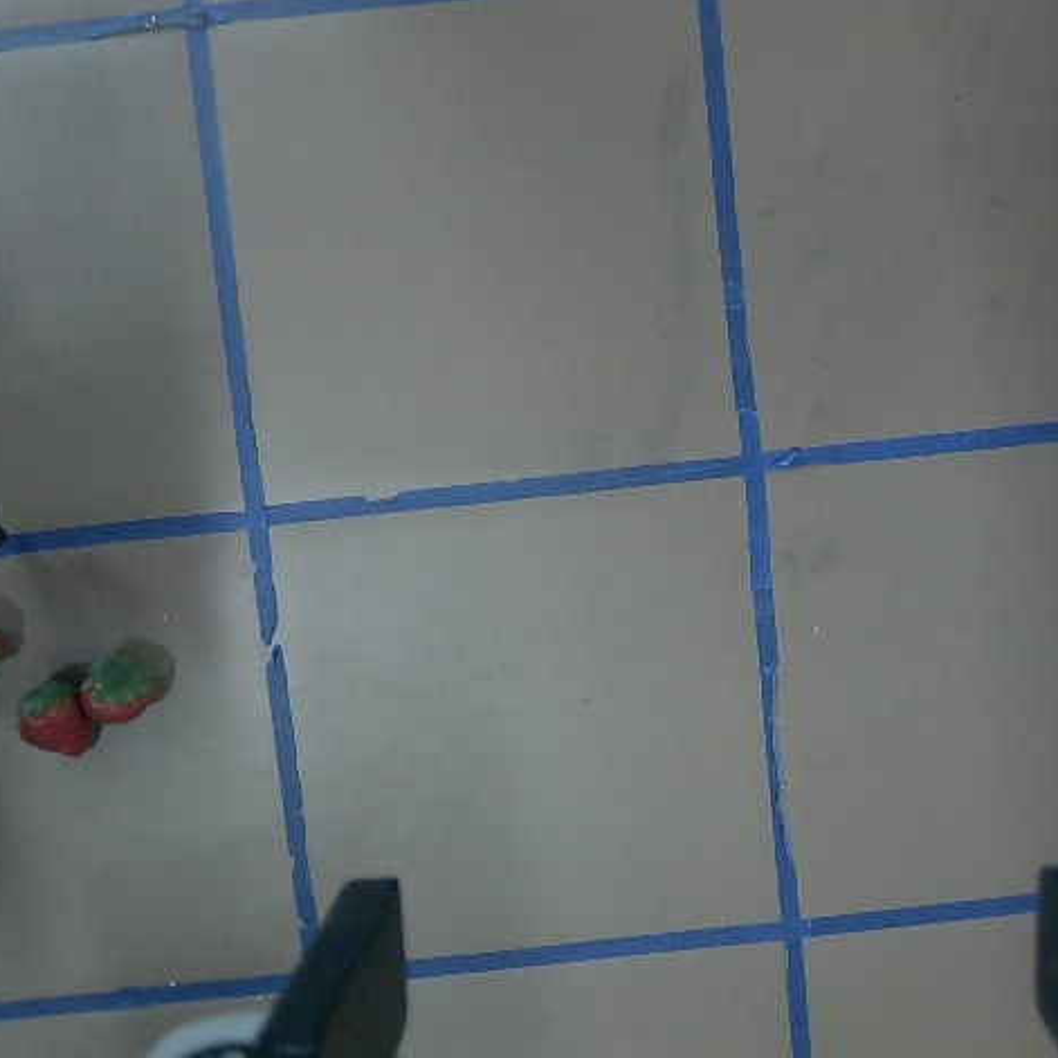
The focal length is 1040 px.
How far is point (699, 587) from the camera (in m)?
0.515
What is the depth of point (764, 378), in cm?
50.7
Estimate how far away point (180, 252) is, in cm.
49.6
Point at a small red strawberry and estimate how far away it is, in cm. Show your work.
Position in the image: (55, 722)
Opposite edges: (38, 688), (73, 756)
Span in pixels = √((73 - 38)² + (756 - 688)²) = 76 px
True span ≈ 3.6 cm
Distance from the camera = focal length · true span / span in pixels = 1040 · 3.6 / 76 = 49.3 cm
